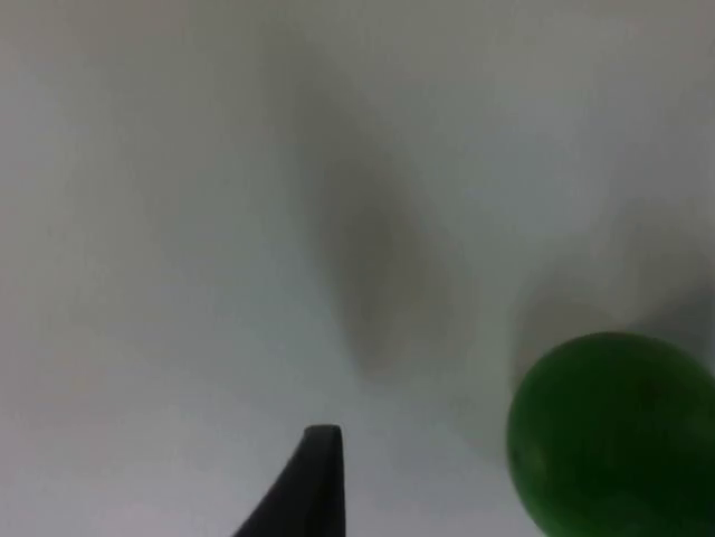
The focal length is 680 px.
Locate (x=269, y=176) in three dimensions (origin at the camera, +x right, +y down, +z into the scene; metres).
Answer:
(-0.019, -0.022, 0.142)

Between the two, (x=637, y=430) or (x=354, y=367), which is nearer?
(x=637, y=430)

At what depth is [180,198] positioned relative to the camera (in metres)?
0.143

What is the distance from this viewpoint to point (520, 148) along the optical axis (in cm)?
14.2

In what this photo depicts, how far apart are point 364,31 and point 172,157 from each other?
46mm

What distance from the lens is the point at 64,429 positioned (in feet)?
0.498

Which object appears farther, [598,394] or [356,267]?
[356,267]

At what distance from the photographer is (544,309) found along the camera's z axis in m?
0.149

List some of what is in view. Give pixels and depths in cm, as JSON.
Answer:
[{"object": "green ball", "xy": [613, 434], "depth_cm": 11.6}]

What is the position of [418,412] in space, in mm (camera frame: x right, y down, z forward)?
(13, 29, 153)

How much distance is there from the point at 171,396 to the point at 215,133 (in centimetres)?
5.8

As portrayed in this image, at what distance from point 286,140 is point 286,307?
0.035 m

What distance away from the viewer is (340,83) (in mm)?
139

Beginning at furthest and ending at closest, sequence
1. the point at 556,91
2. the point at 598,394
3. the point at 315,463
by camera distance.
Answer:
the point at 556,91
the point at 598,394
the point at 315,463

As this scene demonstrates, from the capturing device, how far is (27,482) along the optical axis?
6.07 inches

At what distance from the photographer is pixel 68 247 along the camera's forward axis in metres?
0.144

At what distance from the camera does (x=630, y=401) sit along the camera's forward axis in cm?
11.7

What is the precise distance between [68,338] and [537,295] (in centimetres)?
10.1
